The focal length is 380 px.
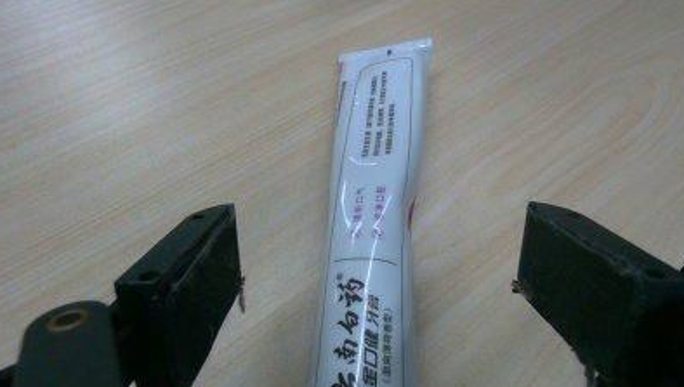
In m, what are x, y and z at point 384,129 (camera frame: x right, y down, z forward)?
(0.016, -0.025, 0.144)

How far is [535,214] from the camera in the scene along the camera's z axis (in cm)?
8.6

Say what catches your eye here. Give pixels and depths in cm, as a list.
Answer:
- toothpaste tube [374,240]: 11.1 cm

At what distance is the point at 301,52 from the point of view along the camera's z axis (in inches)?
7.93

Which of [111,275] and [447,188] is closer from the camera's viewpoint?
[111,275]

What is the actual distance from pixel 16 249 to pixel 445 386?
15.6cm

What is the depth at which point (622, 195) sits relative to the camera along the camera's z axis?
6.11 inches

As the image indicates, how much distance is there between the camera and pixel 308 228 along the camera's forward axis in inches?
5.68

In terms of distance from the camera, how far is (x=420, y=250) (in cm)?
13.9

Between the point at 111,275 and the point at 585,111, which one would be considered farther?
the point at 585,111

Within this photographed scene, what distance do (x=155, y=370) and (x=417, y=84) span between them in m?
0.135

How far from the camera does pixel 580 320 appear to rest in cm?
7.3

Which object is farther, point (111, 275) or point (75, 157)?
point (75, 157)

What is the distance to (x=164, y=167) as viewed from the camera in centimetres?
15.8

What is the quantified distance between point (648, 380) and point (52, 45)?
0.270m

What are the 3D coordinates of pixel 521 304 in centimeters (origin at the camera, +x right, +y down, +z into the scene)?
(6.2, 3.9, 12.9)

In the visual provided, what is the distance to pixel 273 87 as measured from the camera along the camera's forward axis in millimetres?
186

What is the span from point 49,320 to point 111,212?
9.5cm
